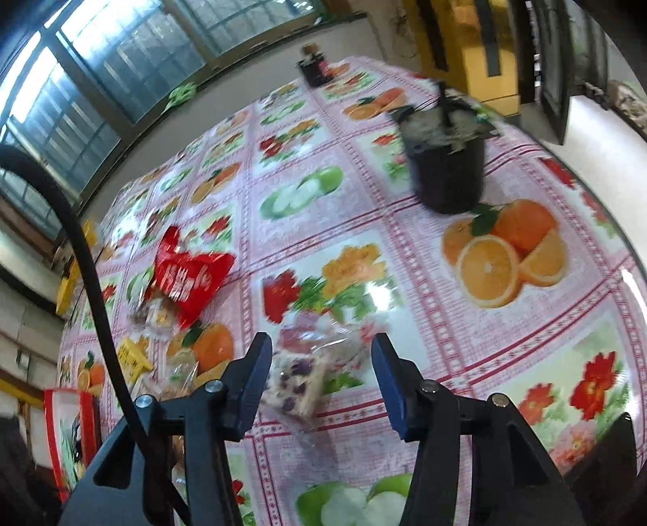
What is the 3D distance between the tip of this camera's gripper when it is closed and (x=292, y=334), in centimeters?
3.0

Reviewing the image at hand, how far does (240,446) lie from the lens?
12.6 centimetres

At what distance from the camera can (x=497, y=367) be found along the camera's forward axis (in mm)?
95

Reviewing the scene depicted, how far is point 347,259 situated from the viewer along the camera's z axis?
6.40 inches

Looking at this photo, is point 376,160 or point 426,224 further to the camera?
point 376,160

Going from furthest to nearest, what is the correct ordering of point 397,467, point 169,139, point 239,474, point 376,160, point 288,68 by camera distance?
point 169,139 > point 288,68 > point 376,160 > point 239,474 > point 397,467

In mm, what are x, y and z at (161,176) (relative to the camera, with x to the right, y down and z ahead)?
(-346, -211, 432)

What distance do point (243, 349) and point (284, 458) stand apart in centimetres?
7.8

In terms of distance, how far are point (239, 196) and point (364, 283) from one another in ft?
0.608

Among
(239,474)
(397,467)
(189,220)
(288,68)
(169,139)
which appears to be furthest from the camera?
(169,139)

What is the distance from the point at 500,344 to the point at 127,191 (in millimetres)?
725

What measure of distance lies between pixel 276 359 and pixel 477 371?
113mm

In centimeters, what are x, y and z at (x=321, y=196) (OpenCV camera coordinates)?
(0.1, -6.5, 20.3)

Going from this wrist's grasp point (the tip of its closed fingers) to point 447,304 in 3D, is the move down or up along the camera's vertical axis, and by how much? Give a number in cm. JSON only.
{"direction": "up", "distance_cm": 2.0}

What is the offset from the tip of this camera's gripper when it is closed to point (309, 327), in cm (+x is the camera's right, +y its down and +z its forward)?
(-0.8, -0.4, 2.0)

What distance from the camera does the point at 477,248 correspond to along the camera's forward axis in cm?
12.9

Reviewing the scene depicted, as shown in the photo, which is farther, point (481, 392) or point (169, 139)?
point (169, 139)

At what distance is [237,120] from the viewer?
0.432 meters

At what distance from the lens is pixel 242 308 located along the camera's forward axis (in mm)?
179

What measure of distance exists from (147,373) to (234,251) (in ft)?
0.473

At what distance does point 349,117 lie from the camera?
0.260 meters

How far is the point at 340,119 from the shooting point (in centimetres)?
26.4

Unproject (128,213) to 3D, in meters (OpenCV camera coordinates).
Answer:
(-0.387, -0.121, 0.381)

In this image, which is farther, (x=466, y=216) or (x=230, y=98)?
(x=230, y=98)

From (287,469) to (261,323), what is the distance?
9.8cm

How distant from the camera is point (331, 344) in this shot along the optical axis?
0.455 feet

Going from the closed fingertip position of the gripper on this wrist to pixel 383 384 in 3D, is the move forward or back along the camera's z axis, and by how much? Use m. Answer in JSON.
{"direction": "back", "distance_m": 0.040}
